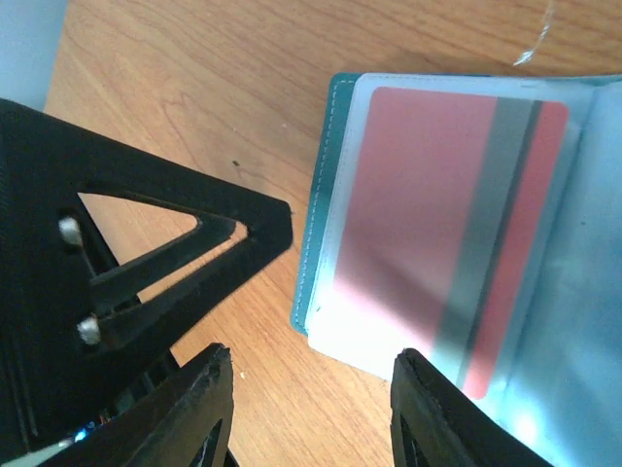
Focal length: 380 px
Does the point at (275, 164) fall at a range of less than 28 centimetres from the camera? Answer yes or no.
yes
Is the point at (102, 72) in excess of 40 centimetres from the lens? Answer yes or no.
no
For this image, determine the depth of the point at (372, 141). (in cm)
12.2 centimetres
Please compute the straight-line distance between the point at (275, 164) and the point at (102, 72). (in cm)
20.2 centimetres
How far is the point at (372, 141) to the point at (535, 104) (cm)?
4.6 centimetres
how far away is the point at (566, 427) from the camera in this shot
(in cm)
9.5 centimetres
